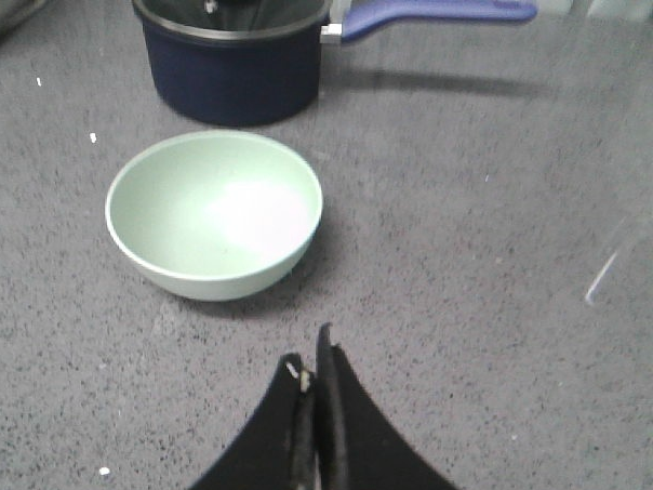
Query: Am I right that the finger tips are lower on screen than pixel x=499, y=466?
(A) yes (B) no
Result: (B) no
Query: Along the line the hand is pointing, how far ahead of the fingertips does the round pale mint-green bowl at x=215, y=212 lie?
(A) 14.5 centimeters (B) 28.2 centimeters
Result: (B) 28.2 centimeters
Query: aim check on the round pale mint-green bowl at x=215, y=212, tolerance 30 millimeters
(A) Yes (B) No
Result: (B) No
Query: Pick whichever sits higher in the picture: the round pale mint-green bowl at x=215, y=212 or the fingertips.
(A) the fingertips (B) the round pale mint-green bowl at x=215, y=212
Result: (B) the round pale mint-green bowl at x=215, y=212
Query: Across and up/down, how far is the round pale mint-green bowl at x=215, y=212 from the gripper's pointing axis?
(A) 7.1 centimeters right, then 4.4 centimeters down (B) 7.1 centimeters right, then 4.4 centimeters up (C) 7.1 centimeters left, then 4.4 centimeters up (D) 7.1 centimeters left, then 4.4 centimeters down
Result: (D) 7.1 centimeters left, then 4.4 centimeters down
